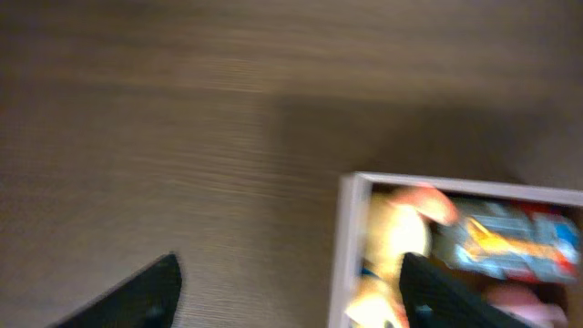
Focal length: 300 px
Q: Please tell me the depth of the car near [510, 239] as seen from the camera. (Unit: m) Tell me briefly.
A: About 0.20m from the camera.
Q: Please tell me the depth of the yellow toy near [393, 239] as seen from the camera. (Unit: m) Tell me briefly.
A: About 0.21m from the camera.
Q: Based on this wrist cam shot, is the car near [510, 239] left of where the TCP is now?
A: no
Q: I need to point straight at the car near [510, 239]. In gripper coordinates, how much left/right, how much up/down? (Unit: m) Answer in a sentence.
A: Go 0.15m to the right and 0.06m down.
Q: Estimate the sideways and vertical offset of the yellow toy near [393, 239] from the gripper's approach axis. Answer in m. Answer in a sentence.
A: Shift 0.07m to the right and 0.07m down.
